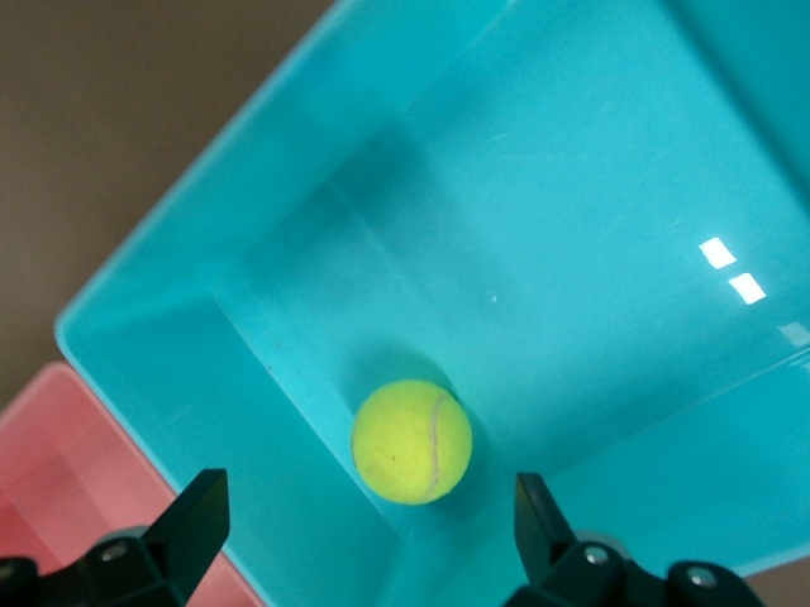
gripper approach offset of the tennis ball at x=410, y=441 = 80 mm.
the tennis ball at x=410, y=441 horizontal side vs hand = Right.
